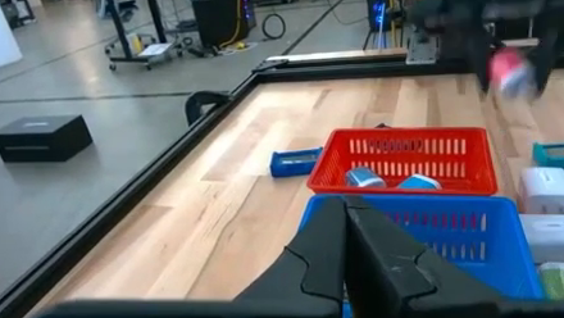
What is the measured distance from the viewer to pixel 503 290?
289 millimetres

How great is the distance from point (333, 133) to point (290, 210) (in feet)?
0.301

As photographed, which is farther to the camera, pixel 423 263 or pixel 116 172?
pixel 116 172

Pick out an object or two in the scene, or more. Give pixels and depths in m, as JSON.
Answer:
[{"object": "pink block", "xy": [510, 71], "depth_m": 0.342}]

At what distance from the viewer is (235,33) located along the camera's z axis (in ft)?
15.049

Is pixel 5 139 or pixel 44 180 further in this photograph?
pixel 5 139

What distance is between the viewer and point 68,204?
7.529 ft

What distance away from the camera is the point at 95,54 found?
530.4cm

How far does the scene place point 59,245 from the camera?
1.394 feet

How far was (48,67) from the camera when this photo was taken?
5214 millimetres

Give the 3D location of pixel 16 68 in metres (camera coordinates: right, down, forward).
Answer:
(-3.299, -1.129, 5.254)

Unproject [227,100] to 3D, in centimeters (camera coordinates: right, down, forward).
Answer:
(-9.0, -9.9, 69.9)

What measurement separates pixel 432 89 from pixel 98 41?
5.841 meters

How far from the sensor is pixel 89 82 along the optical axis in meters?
4.341

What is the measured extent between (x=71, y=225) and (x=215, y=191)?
1902mm

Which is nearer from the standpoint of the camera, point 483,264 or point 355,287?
point 355,287

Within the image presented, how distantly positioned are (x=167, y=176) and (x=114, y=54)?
499.3cm

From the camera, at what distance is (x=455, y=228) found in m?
0.317
